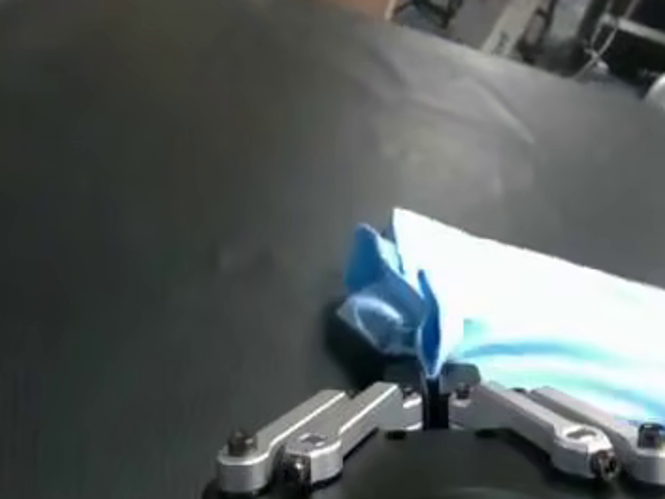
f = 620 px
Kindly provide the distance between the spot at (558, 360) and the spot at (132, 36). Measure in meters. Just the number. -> 0.32
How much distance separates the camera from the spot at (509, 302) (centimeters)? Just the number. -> 26
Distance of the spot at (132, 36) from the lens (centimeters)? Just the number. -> 40
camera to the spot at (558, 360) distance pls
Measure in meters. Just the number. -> 0.25
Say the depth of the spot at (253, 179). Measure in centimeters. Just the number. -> 31
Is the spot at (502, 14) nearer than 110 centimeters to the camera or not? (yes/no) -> No.
